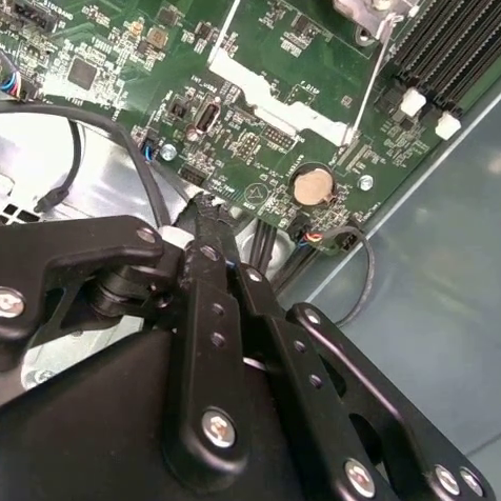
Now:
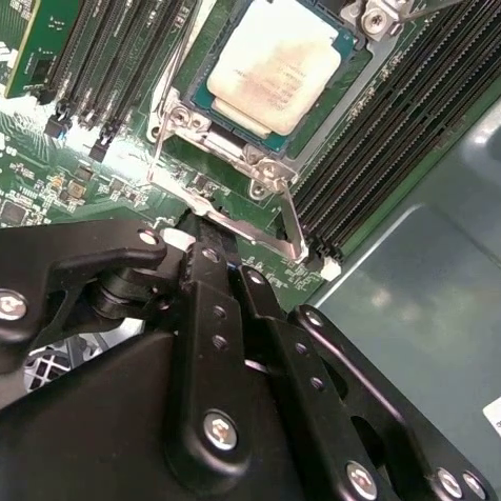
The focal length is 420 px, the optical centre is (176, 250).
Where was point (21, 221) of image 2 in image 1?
[91, 87]
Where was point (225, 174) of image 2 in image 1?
[330, 12]
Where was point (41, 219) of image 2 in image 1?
[114, 81]
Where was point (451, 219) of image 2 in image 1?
out of view
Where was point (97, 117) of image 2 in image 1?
out of view
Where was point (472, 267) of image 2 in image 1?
out of view
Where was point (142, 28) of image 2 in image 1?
out of view
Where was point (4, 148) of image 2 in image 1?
out of view
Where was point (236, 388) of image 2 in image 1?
on the gripper
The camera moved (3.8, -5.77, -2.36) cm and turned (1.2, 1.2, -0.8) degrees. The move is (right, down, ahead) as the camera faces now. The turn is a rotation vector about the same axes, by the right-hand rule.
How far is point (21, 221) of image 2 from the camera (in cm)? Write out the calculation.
Match in image 1: (91, 87)
Lens distortion: small
With the camera's turn undone = (91, 87) rotated by (-1.2, -1.2, 0.8) degrees = (85, 95)
Parallax in y = 95 - 221 = -126 px
Pixels from centre = 95 - 250 = -155 px
Depth = (focal length * move down - pixels from centre * move ahead) / parallax = (420 * (-5.77) - (-155) * (-2.36)) / (-126) = (-2423.4 - 365.8) / (-126) = -2789.2 / (-126) = 22.1 cm
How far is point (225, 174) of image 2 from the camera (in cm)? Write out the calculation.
Match in image 1: (330, 12)
Lens distortion: small
With the camera's turn undone = (330, 12) rotated by (-1.2, -1.2, 0.8) degrees = (322, 27)
Parallax in y = 27 - 174 = -147 px
Pixels from centre = 27 - 250 = -223 px
Depth = (focal length * move down - pixels from centre * move ahead) / parallax = (420 * (-5.77) - (-223) * (-2.36)) / (-147) = (-2423.4 - 526.28) / (-147) = -2949.68 / (-147) = 20.1 cm
